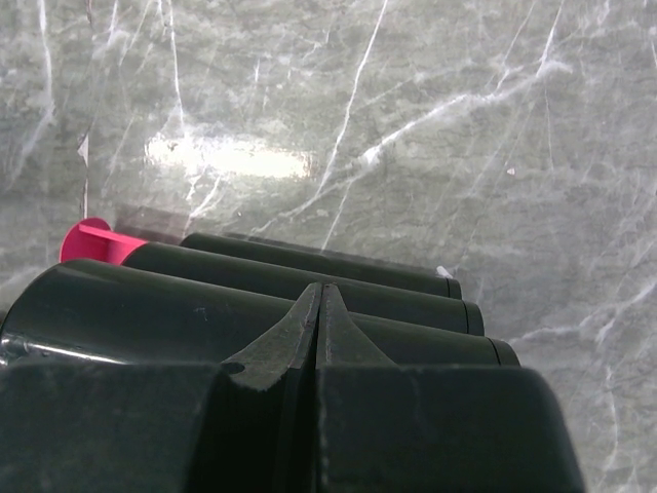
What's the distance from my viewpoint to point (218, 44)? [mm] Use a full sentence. From where the picture was taken, point (218, 44) is about 303 mm away.
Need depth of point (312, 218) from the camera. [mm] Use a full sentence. Point (312, 218) lies at roughly 312 mm from the camera.
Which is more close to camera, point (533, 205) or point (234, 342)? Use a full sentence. Between point (234, 342) and point (533, 205), the nearer to the camera turns out to be point (234, 342).
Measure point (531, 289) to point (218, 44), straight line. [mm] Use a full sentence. The Euclidean distance from point (531, 289) to point (218, 44) measures 299 mm.
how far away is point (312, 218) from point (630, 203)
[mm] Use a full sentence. Measured point to point, point (630, 203) and point (312, 218) are 230 mm apart.
